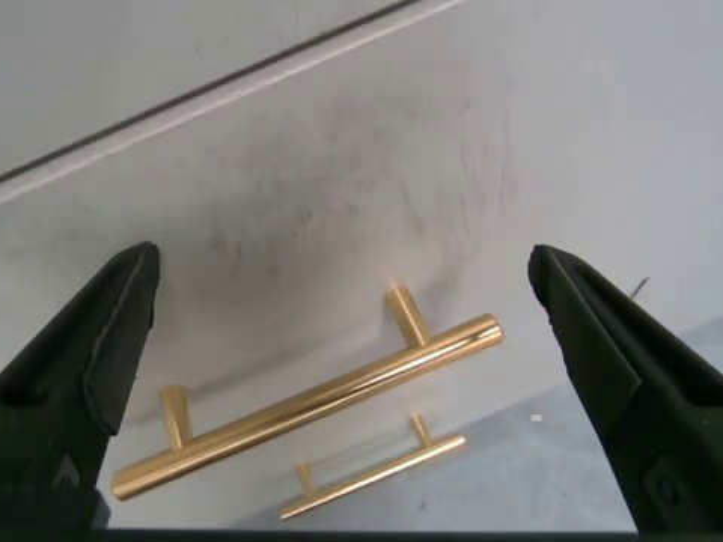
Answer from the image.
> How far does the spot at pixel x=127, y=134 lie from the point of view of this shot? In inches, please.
4.6 in
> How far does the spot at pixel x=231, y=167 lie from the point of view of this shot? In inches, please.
5.3 in
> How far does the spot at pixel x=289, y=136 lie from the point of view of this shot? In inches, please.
5.3 in
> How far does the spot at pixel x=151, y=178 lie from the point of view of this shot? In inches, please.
5.0 in
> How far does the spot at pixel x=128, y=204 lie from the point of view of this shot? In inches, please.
5.1 in
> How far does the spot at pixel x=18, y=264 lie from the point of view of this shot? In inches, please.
5.1 in
